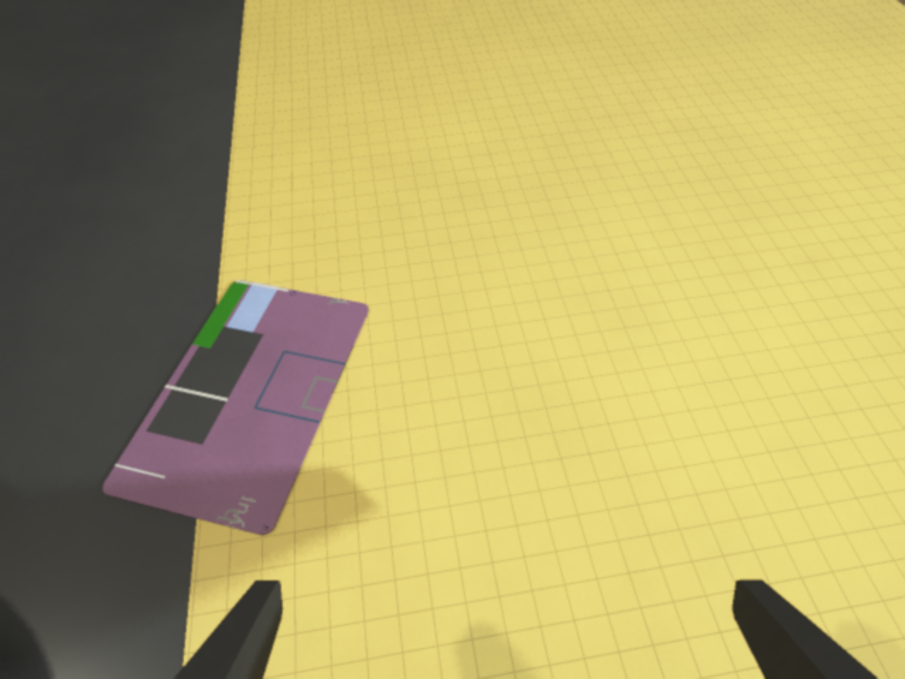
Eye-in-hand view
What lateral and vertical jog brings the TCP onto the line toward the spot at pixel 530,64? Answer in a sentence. Adjust 0.030 m right and 0.129 m up.
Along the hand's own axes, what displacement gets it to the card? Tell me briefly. Approximately 0.077 m left, 0.003 m up and 0.083 m forward.
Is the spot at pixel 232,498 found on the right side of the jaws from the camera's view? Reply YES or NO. NO
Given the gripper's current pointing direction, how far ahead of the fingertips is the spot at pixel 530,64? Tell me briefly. Estimated 0.245 m.
